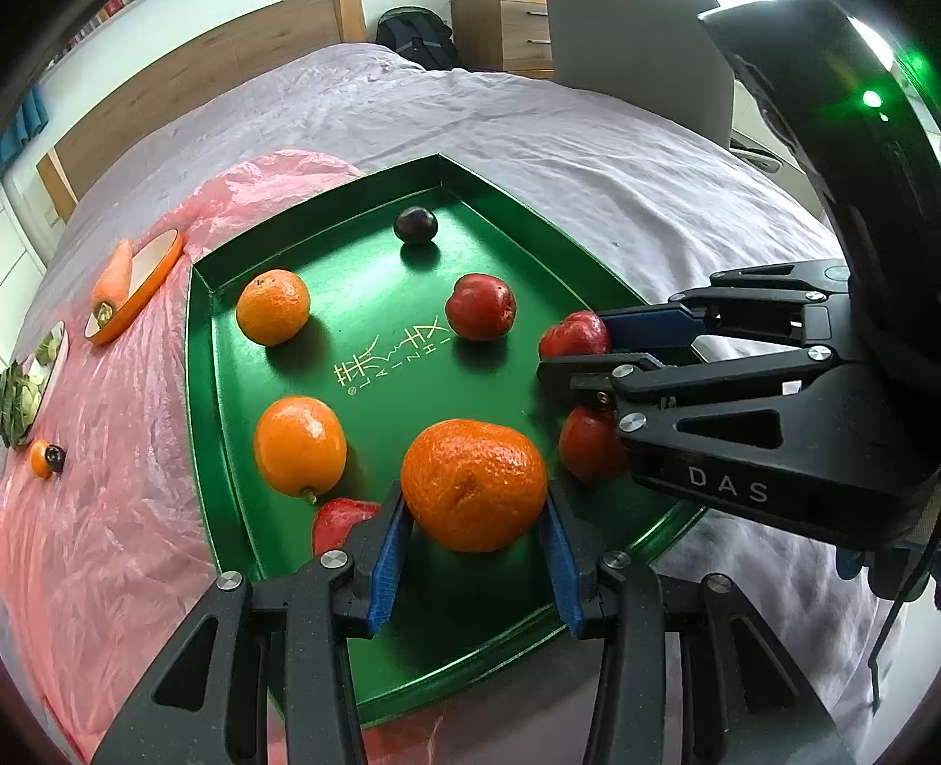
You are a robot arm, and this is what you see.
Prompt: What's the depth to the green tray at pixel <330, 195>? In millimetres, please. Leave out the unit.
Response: 228

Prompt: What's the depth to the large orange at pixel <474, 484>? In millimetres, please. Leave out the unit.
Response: 92

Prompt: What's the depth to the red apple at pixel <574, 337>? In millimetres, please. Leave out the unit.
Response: 142

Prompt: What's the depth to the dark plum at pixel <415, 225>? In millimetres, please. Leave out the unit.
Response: 210

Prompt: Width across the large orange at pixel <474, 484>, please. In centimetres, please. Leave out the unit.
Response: 4.3

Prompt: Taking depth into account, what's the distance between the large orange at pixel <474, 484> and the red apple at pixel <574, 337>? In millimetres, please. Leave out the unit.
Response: 80

